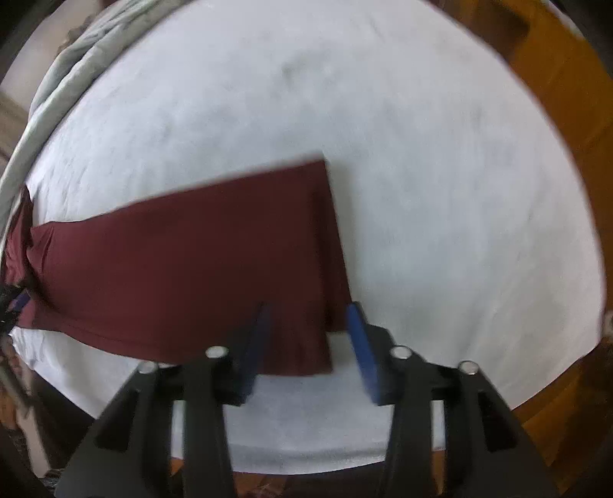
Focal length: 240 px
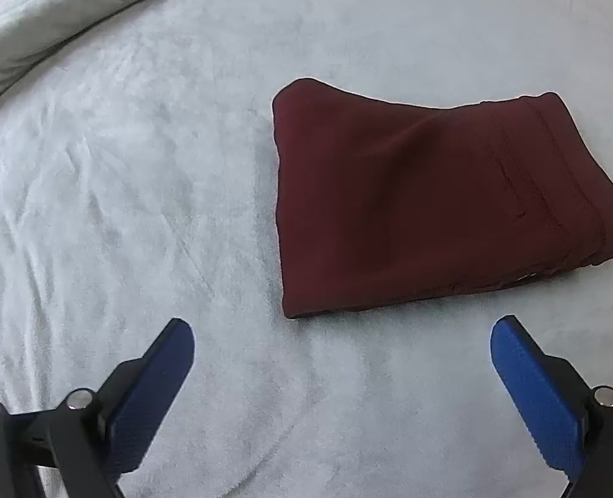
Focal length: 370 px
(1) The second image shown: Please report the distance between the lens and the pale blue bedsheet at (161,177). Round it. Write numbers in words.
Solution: Thirty-six centimetres
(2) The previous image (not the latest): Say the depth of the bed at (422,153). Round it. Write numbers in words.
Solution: Nineteen centimetres
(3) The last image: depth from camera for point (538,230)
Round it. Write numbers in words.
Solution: Twenty-five centimetres
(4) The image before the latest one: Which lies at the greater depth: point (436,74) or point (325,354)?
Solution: Point (436,74)
